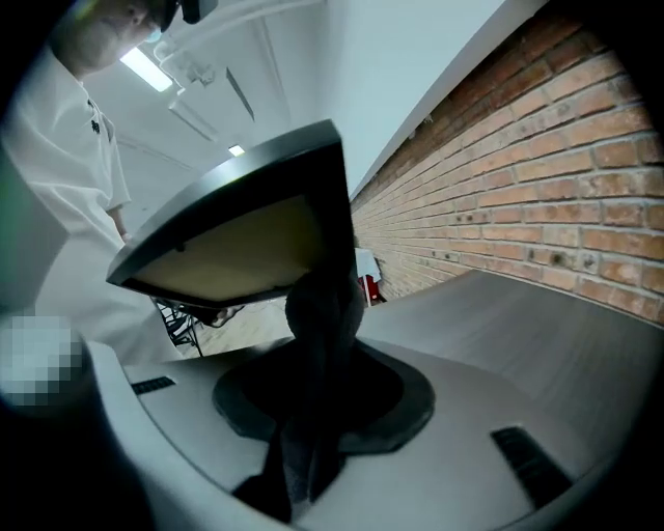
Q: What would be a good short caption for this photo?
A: Dark angled object beside a brick wall
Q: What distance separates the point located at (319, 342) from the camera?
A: 8.3 cm
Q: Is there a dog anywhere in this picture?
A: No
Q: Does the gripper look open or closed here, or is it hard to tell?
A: Hard to tell
